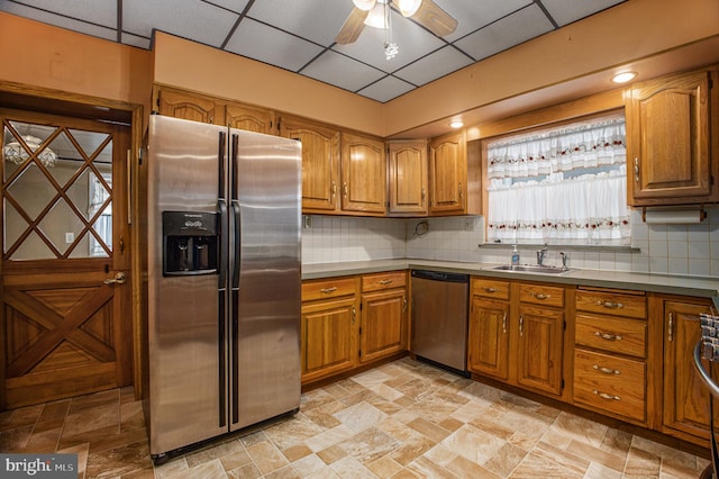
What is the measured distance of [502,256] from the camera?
3.26 metres

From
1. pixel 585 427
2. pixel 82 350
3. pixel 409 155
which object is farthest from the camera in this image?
pixel 409 155

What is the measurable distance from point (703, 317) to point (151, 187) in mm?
2496

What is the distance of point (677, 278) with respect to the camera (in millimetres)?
2221

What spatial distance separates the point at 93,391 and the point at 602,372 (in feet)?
12.0

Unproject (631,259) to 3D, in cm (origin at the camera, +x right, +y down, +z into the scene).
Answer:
(201, 15, 253)

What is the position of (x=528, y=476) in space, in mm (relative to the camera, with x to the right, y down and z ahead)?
(864, 1208, 1746)

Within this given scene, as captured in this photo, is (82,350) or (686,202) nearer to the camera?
(686,202)

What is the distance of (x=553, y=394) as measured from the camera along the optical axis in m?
2.38

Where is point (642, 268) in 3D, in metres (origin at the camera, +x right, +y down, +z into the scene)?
(2.05, 0.21, 2.48)

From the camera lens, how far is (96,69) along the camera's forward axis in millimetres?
2445

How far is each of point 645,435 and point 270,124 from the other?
10.9 feet

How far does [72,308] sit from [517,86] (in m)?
3.72

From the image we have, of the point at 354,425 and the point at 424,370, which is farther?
the point at 424,370

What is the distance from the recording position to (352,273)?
113 inches

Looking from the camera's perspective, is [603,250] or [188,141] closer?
[188,141]

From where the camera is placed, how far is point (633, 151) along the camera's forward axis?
225 centimetres

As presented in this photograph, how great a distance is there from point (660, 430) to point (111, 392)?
12.3 feet

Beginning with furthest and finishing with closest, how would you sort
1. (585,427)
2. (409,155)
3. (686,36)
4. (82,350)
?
(409,155)
(82,350)
(585,427)
(686,36)

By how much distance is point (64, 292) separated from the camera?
2.57 metres

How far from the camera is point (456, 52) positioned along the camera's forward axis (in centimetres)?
259

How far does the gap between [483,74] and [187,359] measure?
288 cm

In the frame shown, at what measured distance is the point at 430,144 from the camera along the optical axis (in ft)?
11.6
